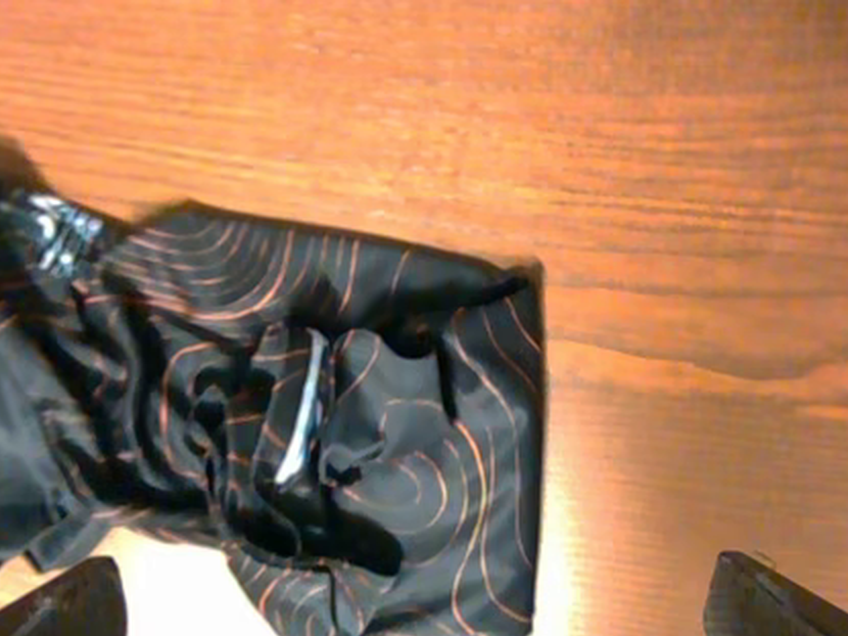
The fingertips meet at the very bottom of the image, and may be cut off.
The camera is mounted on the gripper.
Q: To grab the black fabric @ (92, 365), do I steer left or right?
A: Left.
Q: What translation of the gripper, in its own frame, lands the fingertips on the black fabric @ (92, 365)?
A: Left by 6.1 inches, down by 2.4 inches, forward by 8.5 inches.
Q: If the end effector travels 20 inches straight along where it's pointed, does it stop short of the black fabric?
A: No.
